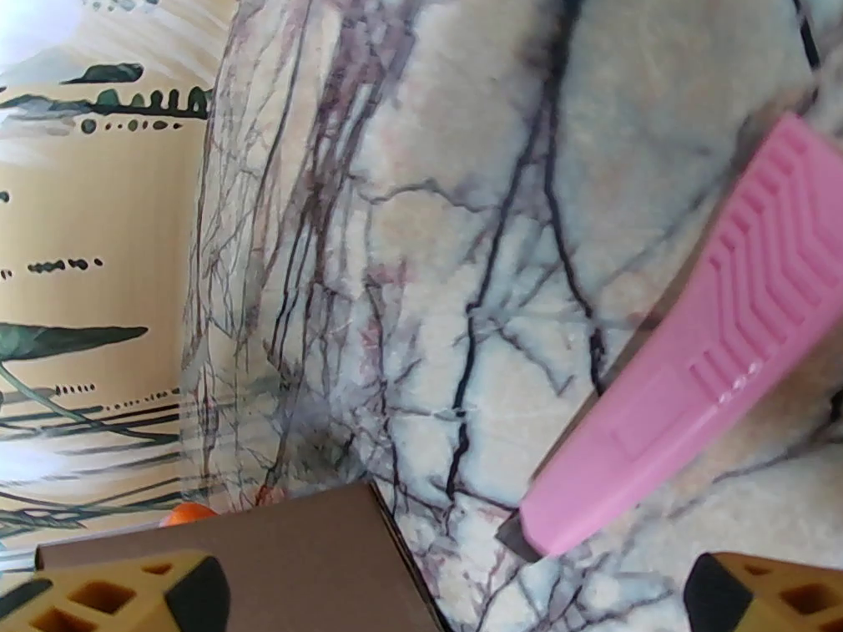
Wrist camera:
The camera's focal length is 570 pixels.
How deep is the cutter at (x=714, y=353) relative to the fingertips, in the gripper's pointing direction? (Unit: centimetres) Only counting the approach direction, the cutter at (x=714, y=353) is forward of the fingertip plane by 3.6 centimetres.
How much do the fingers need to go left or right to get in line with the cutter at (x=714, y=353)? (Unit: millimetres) The horizontal offset in the image from the tool tip to the cutter at (x=714, y=353) is 54 millimetres right.
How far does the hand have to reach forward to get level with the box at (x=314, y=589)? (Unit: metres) The forward offset of the box at (x=314, y=589) from the gripper's fingertips along the tool axis is 0.062 metres.
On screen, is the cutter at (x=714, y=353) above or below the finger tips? In the image, the cutter at (x=714, y=353) is above the finger tips.
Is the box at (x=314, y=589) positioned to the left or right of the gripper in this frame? To bring the tool in line with the box at (x=314, y=589), nudge it left.
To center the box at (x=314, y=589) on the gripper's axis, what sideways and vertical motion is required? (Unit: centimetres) In the gripper's frame, pointing the fingers straight at the box at (x=314, y=589) calls for a shift of 6.5 centimetres left and 13.1 centimetres down.
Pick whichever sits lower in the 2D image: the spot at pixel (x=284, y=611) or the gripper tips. In the 2D image, the spot at pixel (x=284, y=611) appears lower than the gripper tips.
